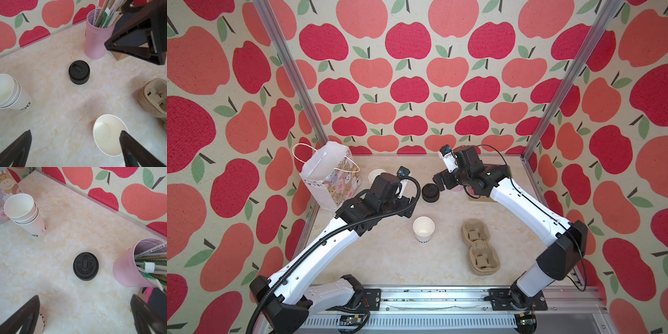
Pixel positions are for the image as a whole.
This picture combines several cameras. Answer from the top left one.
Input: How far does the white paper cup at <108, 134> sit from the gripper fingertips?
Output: 0.289 m
